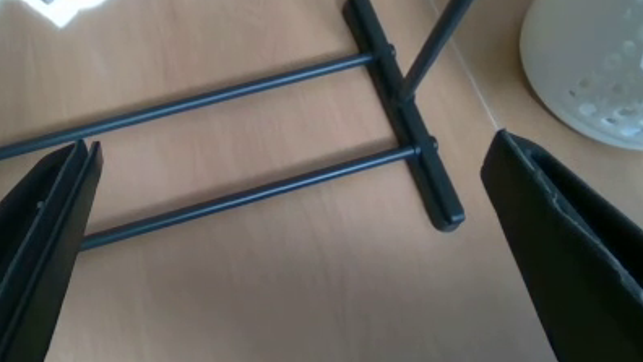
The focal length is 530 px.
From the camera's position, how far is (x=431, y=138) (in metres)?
0.805

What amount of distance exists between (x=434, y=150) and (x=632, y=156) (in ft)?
1.042

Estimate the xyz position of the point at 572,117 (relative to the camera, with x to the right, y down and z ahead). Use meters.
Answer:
(0.372, -0.096, 0.844)

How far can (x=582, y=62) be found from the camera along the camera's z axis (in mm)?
760

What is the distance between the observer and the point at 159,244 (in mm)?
724

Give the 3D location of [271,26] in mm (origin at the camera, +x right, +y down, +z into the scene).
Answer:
(-83, -256, 870)

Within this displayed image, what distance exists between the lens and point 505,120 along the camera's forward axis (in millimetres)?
864

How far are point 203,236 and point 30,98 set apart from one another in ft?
1.151

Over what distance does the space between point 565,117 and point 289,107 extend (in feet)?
1.377

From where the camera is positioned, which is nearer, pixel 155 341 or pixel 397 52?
pixel 155 341

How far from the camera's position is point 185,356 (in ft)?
2.228

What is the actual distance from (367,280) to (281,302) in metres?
0.124

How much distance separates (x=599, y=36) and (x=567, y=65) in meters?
0.081

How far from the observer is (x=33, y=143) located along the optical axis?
0.728m

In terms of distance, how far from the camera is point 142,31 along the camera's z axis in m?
0.833

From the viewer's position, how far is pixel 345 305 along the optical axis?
73.2 cm

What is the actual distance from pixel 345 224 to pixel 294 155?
12.9 centimetres

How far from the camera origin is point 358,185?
79.6 centimetres

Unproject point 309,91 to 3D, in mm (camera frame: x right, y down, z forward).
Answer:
(-21, -142, 838)
